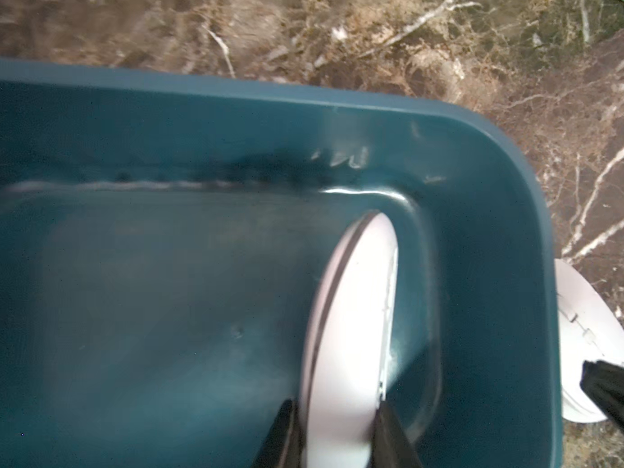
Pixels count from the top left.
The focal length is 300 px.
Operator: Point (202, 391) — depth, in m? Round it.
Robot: 0.14 meters.
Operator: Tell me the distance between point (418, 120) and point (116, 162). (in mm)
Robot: 126 millimeters.
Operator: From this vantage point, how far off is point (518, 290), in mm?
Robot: 127 millimeters.
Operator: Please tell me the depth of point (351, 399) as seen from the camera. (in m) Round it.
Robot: 0.08 meters.
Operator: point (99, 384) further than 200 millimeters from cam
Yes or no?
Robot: No.
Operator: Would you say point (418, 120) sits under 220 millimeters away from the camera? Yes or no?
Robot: Yes.
